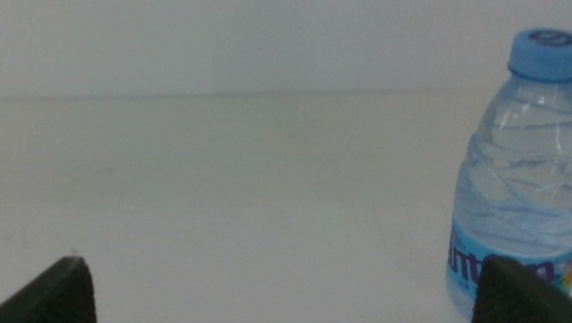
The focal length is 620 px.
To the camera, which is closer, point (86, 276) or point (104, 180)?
point (86, 276)

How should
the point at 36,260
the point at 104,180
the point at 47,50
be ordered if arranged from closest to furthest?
the point at 36,260 → the point at 104,180 → the point at 47,50

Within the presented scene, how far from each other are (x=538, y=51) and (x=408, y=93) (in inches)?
13.58

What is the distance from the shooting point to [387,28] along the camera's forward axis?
59.5 cm

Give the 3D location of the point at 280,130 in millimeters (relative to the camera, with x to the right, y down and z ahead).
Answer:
(-5, -28, 561)

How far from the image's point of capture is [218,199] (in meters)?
0.469

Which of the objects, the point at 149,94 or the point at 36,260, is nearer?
the point at 36,260

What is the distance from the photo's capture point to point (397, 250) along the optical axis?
41.8 cm

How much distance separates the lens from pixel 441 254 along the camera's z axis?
0.415 m

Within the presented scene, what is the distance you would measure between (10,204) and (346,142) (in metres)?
0.275

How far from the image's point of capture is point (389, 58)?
612 millimetres

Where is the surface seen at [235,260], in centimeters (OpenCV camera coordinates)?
(-3.4, 6.5, 41.1)

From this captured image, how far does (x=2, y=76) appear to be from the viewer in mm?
633

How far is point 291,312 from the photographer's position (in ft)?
1.219

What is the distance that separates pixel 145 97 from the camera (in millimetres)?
624

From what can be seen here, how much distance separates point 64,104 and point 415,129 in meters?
0.340

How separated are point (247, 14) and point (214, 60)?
2.32 inches
